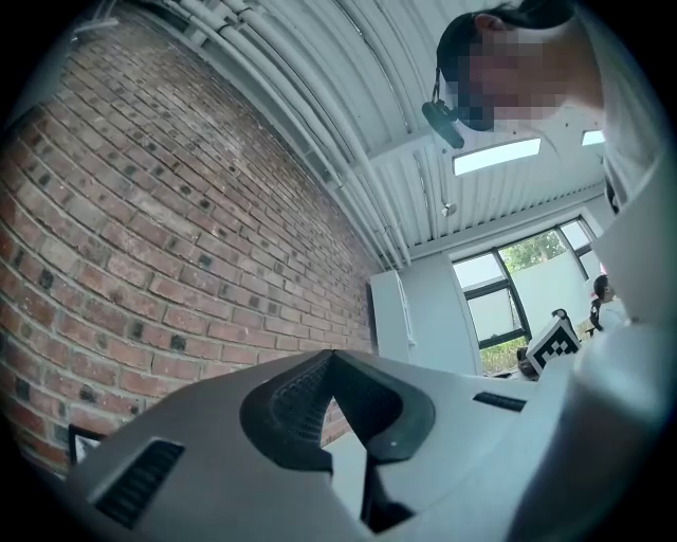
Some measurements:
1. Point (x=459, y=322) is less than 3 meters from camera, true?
Yes
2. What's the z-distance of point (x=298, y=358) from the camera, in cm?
I'd say 9.6 centimeters.
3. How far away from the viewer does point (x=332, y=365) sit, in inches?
4.0 inches or so.
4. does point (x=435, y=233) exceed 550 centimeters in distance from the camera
No
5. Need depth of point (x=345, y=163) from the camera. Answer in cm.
Looks like 117.4 centimeters.
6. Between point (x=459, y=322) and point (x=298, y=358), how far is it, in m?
It's about 2.723 meters.
